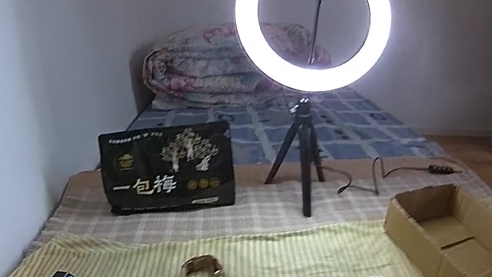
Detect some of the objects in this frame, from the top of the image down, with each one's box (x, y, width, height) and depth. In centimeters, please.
floral quilt: [143, 23, 187, 87]; 123.8 cm
black snack bag: [99, 122, 136, 93]; 58.9 cm

